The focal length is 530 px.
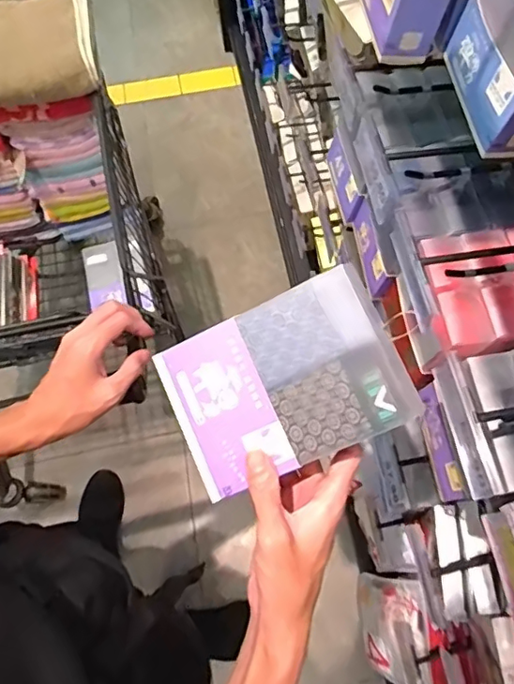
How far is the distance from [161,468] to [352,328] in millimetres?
1189

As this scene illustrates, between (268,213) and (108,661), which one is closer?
(108,661)

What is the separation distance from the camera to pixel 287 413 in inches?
14.76

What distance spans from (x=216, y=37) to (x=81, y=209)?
125.0cm

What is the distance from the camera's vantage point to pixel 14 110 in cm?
83.5

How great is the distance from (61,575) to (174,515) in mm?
964

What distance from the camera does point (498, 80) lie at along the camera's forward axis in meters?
0.353

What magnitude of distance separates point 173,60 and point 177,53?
0.106 ft

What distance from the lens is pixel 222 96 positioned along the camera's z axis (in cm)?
184.7

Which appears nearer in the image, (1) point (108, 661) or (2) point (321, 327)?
(2) point (321, 327)

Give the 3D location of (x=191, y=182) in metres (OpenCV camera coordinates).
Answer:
(-0.214, -0.536, 1.719)

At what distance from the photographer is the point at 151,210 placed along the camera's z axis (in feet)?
5.136

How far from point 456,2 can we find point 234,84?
1649mm

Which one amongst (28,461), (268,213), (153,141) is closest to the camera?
(28,461)

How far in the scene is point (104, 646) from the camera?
1.435 feet

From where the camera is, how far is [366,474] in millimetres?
1157

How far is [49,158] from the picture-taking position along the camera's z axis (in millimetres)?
952

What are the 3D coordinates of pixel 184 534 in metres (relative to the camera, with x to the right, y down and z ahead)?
(-0.169, 0.446, 1.384)

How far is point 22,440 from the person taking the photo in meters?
0.474

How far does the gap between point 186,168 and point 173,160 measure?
2.15 inches

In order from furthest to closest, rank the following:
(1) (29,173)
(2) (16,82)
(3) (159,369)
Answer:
(1) (29,173) > (2) (16,82) > (3) (159,369)

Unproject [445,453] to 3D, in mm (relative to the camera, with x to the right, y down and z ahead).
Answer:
(192, 108, 552)

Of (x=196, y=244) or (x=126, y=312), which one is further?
(x=196, y=244)
